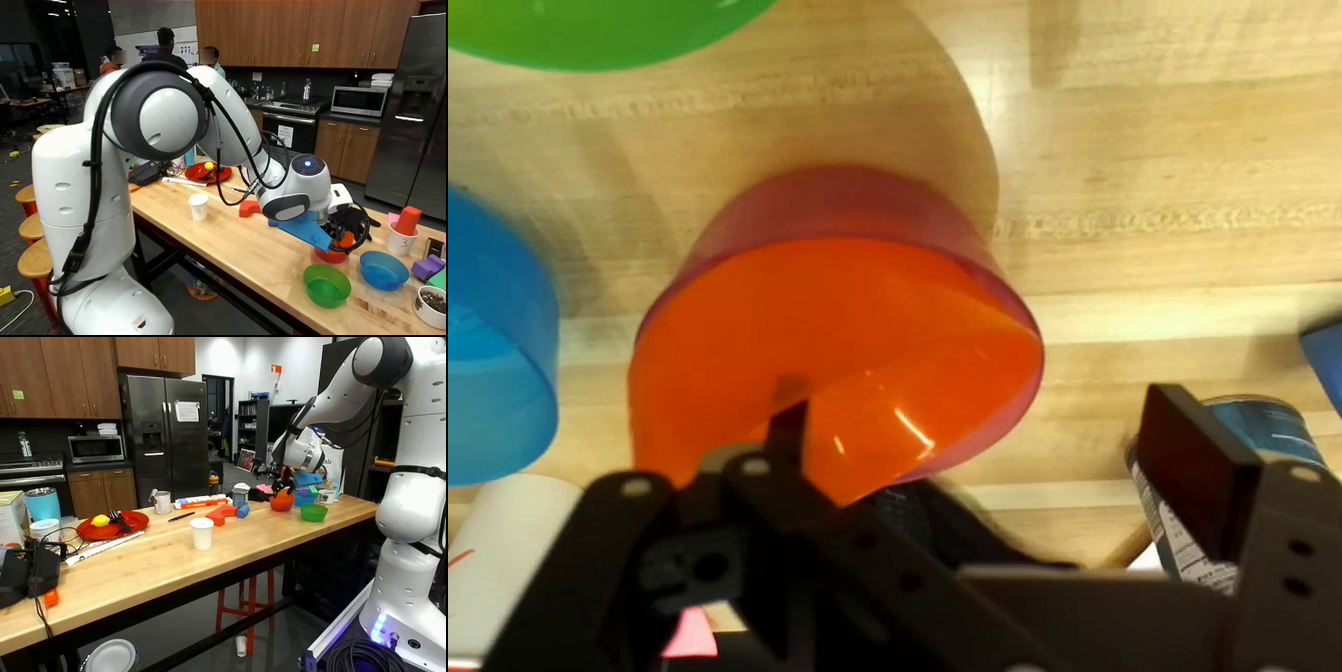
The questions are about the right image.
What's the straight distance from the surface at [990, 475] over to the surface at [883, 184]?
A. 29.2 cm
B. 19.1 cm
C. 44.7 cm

B

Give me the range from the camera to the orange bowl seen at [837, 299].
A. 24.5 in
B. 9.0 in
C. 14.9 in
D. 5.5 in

D

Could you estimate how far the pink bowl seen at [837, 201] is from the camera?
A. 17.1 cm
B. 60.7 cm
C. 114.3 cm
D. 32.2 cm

A

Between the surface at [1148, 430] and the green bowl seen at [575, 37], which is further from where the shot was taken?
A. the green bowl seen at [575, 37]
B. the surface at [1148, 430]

B

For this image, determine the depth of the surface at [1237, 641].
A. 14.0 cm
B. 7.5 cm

B

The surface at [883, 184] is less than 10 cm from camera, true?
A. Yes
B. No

B

